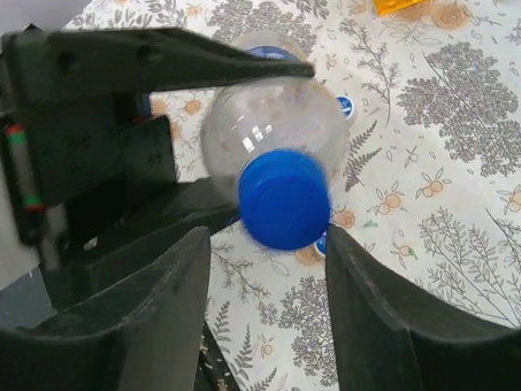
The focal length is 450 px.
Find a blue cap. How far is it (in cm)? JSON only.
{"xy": [283, 185], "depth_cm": 13.8}
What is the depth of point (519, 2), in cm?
39.1
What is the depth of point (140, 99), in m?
0.225
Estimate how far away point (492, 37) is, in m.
0.390
